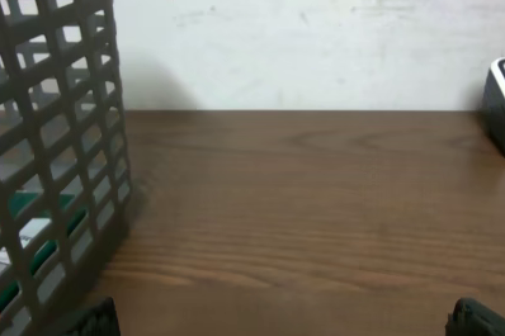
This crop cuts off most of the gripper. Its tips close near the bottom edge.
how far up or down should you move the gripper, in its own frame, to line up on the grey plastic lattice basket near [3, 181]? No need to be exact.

Go 0.02 m down.

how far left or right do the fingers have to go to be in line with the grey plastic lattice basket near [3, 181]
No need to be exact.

Estimate: 0.14 m to the left.

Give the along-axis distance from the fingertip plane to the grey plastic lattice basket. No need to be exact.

That'd be 0.11 m.

